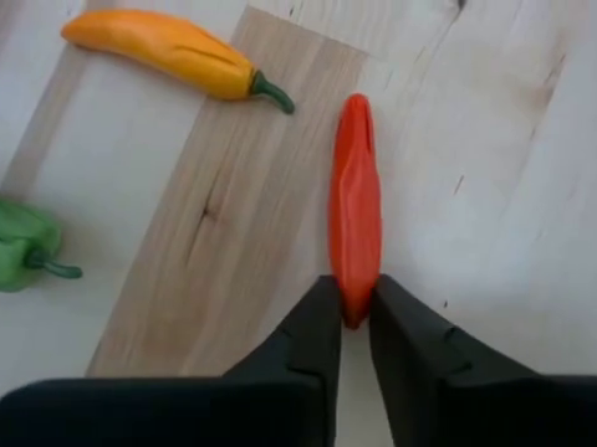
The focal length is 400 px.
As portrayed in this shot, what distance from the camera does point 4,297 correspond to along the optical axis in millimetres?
104

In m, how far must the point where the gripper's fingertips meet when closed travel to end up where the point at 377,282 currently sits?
0.014

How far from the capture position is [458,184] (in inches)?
4.02

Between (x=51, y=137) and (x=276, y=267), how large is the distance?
66 mm

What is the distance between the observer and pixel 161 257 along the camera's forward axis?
10.3 centimetres

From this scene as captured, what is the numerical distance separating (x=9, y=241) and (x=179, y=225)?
3.7cm

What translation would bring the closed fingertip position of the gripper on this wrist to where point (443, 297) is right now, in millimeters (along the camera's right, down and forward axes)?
(22, 0, -7)

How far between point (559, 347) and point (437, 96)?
72 mm

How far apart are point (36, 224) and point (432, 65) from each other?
105 mm

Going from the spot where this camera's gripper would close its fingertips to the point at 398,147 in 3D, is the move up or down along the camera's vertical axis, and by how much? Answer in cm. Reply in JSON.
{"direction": "up", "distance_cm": 3.9}

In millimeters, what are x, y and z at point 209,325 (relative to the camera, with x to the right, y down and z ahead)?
(-22, 26, 102)

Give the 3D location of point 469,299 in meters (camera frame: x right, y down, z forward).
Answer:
(0.044, 0.020, 0.101)

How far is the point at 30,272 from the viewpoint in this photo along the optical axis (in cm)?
9.9

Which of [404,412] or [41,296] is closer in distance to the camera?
[404,412]

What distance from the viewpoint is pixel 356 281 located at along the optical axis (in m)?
0.094

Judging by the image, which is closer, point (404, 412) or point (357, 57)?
point (404, 412)

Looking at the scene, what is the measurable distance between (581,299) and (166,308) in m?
0.106

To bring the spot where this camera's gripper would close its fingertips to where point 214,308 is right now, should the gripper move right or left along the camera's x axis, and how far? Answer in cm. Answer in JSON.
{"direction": "left", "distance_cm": 3.6}

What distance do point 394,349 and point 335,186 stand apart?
39mm

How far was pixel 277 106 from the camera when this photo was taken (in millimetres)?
104

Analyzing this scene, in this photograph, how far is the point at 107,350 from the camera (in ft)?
0.337

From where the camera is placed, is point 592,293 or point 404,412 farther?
point 592,293

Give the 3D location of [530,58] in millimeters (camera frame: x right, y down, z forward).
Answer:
(61, -43, 103)

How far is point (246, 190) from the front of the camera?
10.3cm

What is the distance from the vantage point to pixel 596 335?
0.328 ft
